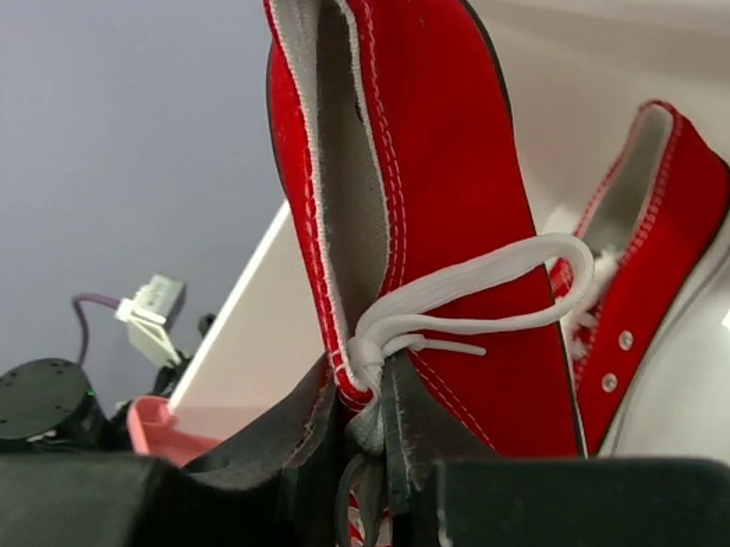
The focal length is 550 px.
the spot at pixel (245, 209) depth from viewpoint (meters):
0.66
held shoe position in the image:
(411, 184)
